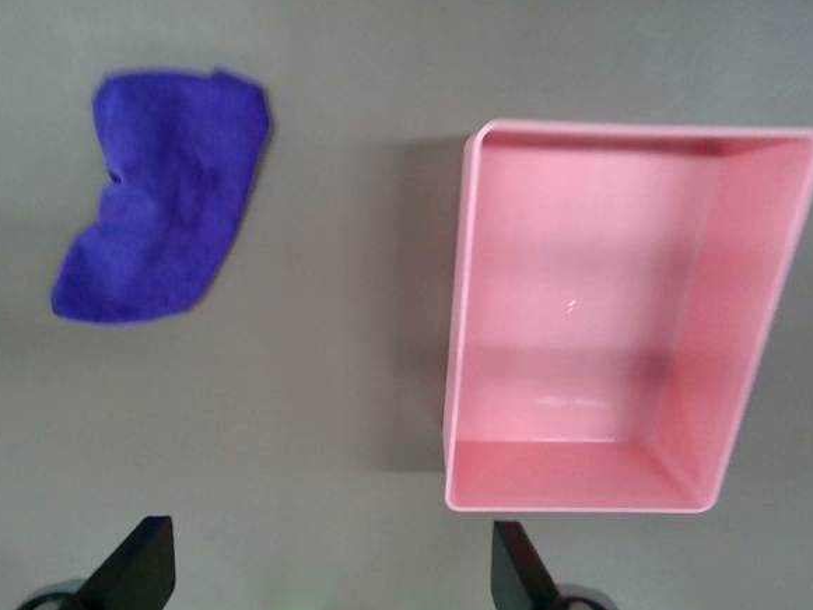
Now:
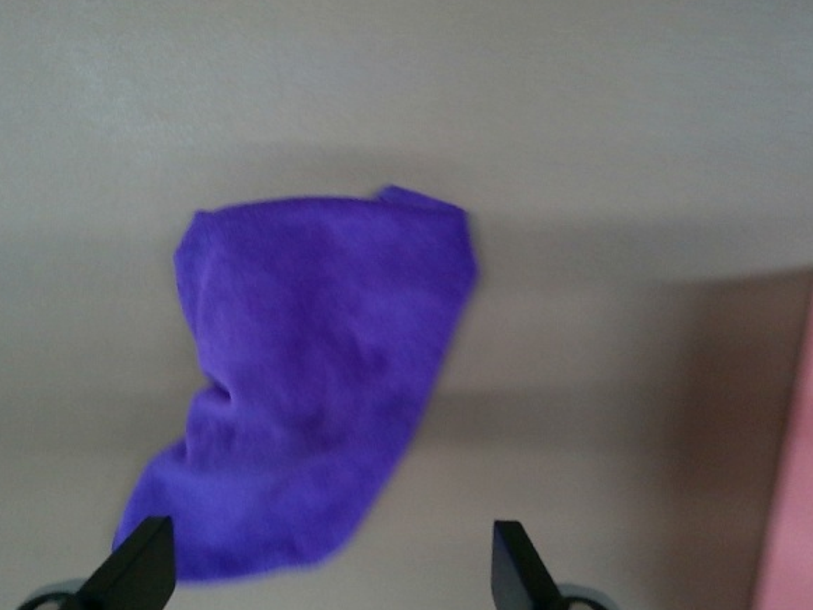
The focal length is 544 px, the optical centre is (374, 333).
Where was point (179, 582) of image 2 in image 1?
[95, 325]
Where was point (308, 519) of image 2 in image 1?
[176, 280]
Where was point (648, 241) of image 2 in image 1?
[369, 113]
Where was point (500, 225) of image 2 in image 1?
[285, 98]
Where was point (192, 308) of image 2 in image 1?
[102, 132]
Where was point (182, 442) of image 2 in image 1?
[95, 221]
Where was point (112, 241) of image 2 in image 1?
[54, 92]
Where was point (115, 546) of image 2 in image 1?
[53, 296]
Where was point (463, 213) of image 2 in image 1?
[262, 86]
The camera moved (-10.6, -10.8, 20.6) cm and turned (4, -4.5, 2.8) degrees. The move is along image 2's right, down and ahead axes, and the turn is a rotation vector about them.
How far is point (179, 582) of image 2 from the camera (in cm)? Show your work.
Same point in image 1: (95, 325)
Lens distortion: small
With the camera's turn undone = (95, 325) rotated by (-4, 4.5, -2.8) degrees = (147, 375)
Shift in y = 375 − 582 = -207 px
Pixels from centre = 375 − 333 = 42 px
Depth = (focal length × move down − pixels from centre × move ahead) / shift = (544 × (-10.8) − 42 × 20.6) / (-207) = (-5875.2 − 865.2) / (-207) = -6740.4 / (-207) = 32.6 cm
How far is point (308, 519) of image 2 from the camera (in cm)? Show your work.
Same point in image 1: (176, 280)
Lens distortion: small
With the camera's turn undone = (176, 280) rotated by (-4, 4.5, -2.8) degrees = (222, 327)
Shift in y = 327 − 519 = -192 px
Pixels from centre = 327 − 333 = -6 px
Depth = (focal length × move down − pixels from centre × move ahead) / shift = (544 × (-10.8) − (-6) × 20.6) / (-192) = (-5875.2 − (-123.6)) / (-192) = -5751.6 / (-192) = 30.0 cm
